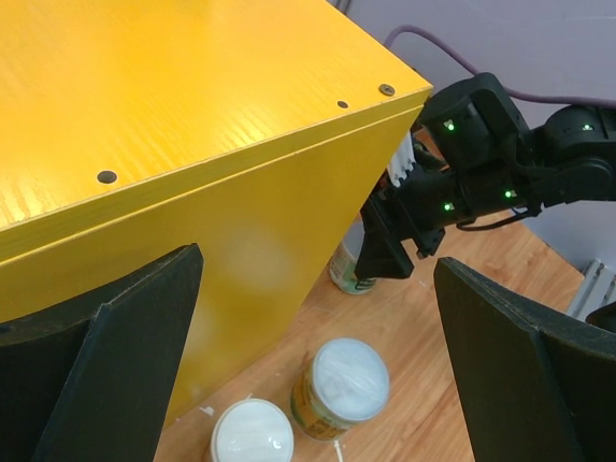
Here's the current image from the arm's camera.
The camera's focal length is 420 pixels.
Measure the sideways offset of the white-lidded can at (253,432) from the jaws. Left by 5.2 cm.
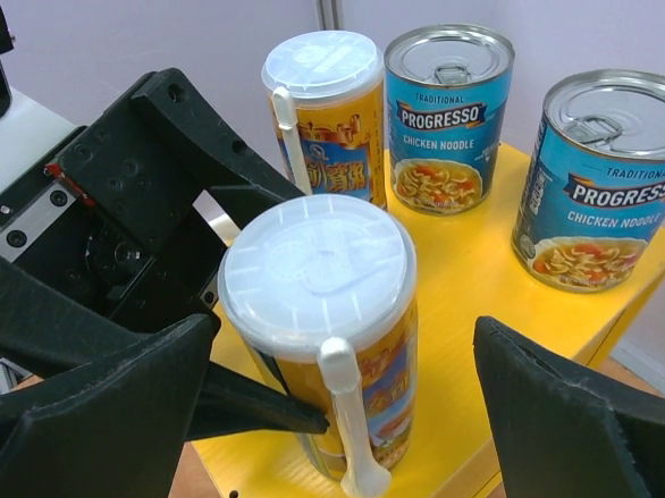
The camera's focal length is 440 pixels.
Measure the sideways offset of the can at (447,70) from the jaws. Right by 6.3 cm.
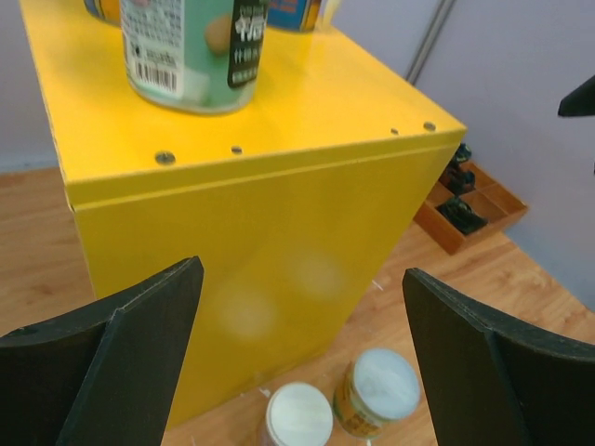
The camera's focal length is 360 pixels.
Measure the sideways offset of the white-lidded can at (298,420) from the jaws. Left by 0.4 cm.
